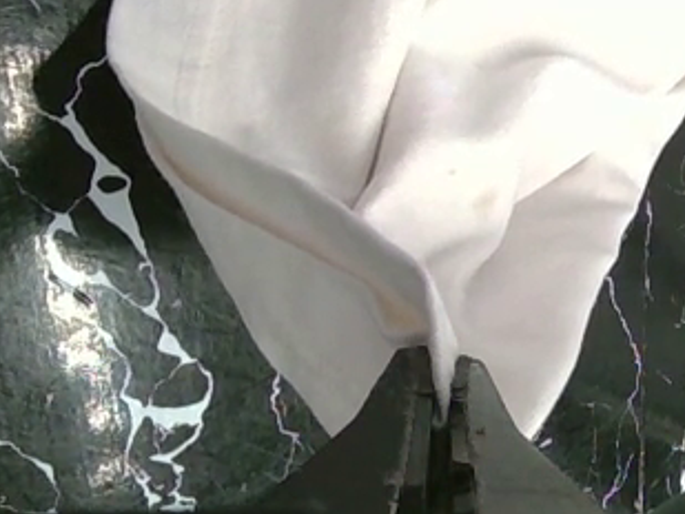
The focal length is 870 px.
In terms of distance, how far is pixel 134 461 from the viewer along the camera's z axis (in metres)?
0.250

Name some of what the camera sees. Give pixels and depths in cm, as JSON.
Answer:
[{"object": "cream-white t-shirt", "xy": [586, 14], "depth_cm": 26.0}]

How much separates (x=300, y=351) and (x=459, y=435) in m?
0.075

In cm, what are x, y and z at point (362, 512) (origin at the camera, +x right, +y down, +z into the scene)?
(0.2, 2.4, 8.1)

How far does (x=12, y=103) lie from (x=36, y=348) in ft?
0.202

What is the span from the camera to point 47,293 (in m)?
0.228

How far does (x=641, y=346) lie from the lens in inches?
14.17

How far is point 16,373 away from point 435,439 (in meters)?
0.152

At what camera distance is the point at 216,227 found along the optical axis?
183mm

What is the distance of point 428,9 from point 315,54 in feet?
0.116

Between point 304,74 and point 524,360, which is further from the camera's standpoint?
point 524,360

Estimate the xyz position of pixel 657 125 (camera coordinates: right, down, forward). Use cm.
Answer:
(11.4, -4.8, 30.2)

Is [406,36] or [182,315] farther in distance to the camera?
[182,315]

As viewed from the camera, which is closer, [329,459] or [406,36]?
[329,459]

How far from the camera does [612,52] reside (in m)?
0.271

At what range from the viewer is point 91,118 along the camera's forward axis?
8.83 inches

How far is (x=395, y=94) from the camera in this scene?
224 mm

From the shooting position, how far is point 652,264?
35.2 centimetres
